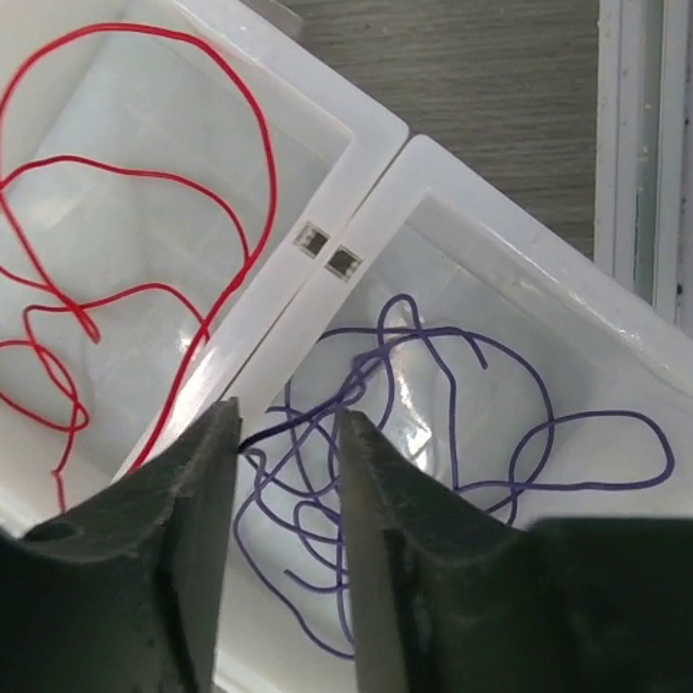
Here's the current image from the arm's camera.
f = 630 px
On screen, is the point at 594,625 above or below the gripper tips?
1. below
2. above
1
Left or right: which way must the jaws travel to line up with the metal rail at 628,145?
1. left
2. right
2
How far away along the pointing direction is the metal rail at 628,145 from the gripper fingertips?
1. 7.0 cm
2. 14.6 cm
2
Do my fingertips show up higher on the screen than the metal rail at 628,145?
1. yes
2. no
2
